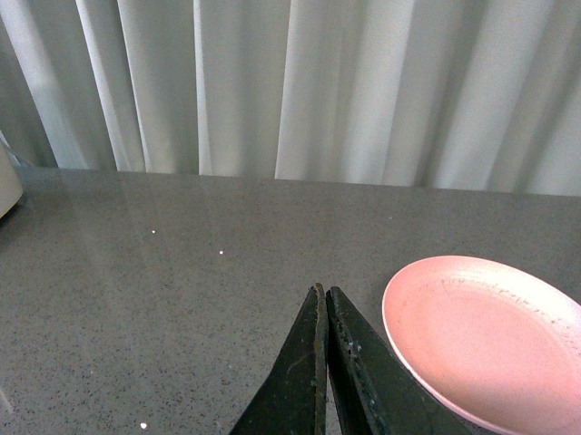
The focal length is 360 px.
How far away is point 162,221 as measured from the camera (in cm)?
58.5

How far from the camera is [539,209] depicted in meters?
0.627

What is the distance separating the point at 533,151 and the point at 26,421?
80.4 cm

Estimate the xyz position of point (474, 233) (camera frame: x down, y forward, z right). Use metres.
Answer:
(0.017, 0.557, 0.285)

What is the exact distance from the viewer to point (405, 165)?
670 mm

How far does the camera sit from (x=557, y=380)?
13.24 inches

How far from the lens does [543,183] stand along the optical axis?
2.220ft

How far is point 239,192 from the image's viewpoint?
67.4cm

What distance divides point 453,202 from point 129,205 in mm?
574

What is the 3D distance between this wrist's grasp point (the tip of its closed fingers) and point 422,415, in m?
0.047

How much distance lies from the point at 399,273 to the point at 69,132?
660 millimetres

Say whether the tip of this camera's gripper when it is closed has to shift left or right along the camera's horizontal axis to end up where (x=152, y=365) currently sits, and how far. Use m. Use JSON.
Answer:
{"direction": "left", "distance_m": 0.143}

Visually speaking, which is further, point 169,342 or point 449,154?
point 449,154

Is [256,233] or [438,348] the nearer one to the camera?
[438,348]

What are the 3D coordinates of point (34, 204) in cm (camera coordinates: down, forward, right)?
(-3.2, 63.1, -45.0)

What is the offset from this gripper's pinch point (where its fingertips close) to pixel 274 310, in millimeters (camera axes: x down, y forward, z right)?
(79, 314, -26)

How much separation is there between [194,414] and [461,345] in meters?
0.269

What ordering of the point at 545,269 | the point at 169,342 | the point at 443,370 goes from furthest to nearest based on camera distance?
1. the point at 545,269
2. the point at 169,342
3. the point at 443,370

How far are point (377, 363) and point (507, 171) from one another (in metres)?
0.724

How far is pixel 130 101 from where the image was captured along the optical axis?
2.150 ft

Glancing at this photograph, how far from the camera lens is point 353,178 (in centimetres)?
69.9

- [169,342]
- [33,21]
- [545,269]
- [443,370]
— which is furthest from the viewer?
[33,21]

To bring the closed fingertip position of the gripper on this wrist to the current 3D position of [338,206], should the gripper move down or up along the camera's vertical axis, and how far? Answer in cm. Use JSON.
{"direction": "up", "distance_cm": 5.0}

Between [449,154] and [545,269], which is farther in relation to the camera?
[449,154]

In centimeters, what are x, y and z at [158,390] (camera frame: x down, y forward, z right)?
(15.3, 32.8, -12.0)

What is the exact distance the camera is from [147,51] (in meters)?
0.587

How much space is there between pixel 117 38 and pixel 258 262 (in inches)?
17.30
